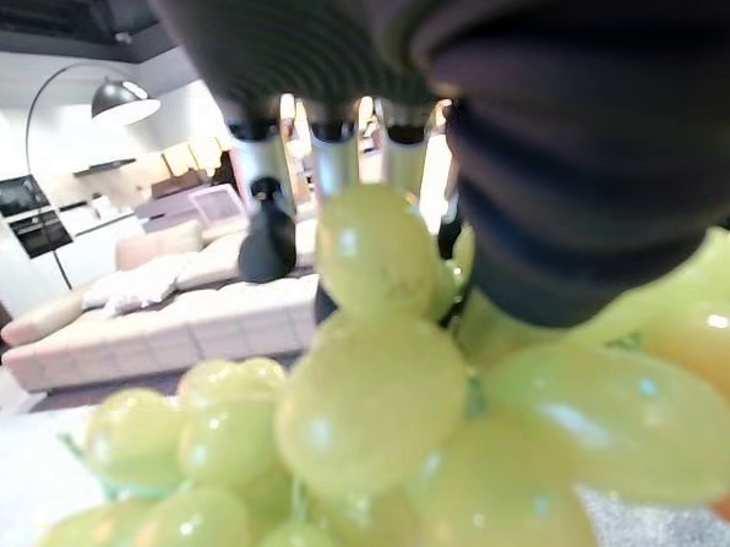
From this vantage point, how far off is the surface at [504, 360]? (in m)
approximately 0.075 m
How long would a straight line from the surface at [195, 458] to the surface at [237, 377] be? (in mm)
approximately 22 mm
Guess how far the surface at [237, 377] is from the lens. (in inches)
approximately 3.7 in
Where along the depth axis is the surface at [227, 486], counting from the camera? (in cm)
approximately 7.5 cm
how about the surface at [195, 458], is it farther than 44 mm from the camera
yes
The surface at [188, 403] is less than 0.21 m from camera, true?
yes
